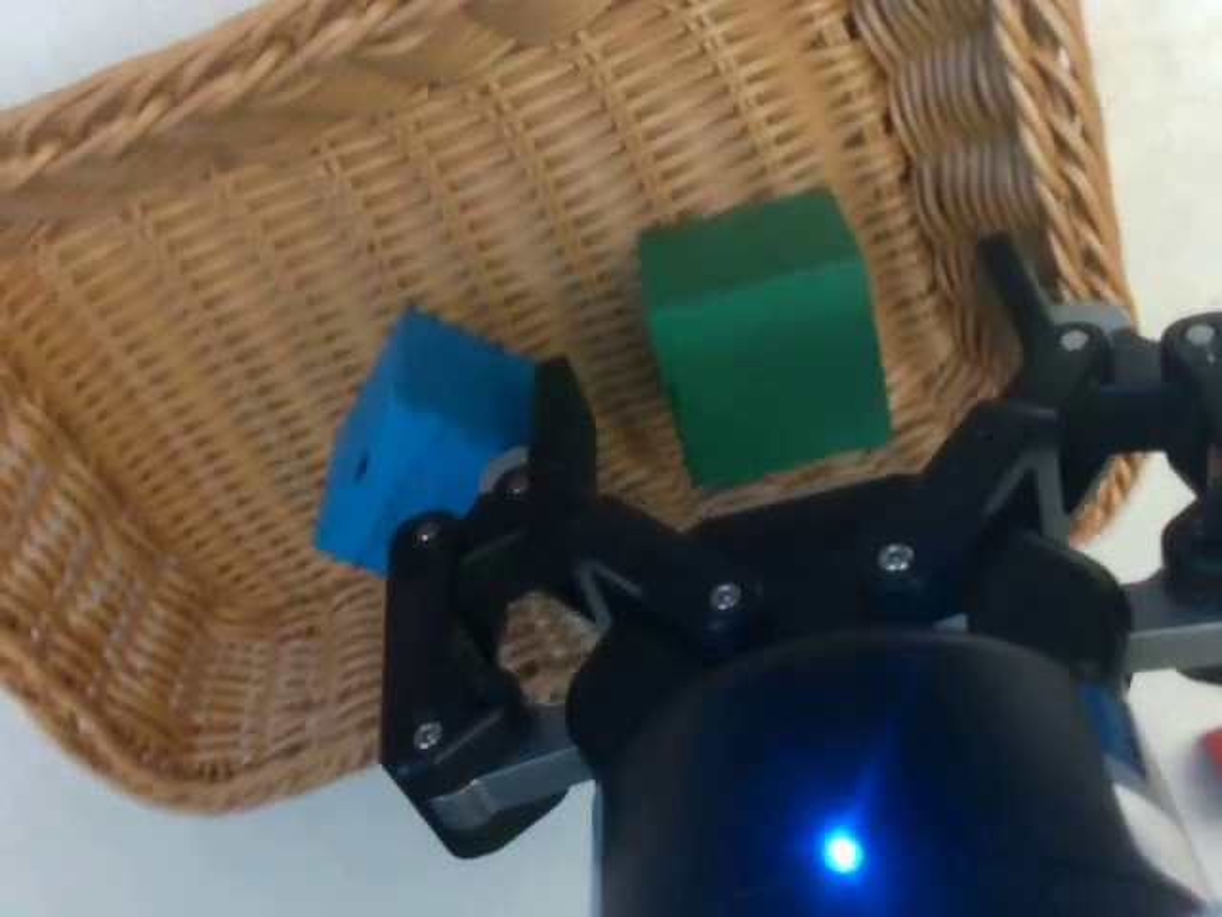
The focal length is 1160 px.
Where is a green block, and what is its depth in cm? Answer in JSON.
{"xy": [764, 335], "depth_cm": 26.0}
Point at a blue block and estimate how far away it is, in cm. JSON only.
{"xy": [417, 440], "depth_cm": 27.3}
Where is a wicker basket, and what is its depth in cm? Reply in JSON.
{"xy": [174, 251], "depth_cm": 30.4}
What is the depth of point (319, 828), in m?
0.44
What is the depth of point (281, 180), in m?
0.29
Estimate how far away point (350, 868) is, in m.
0.45
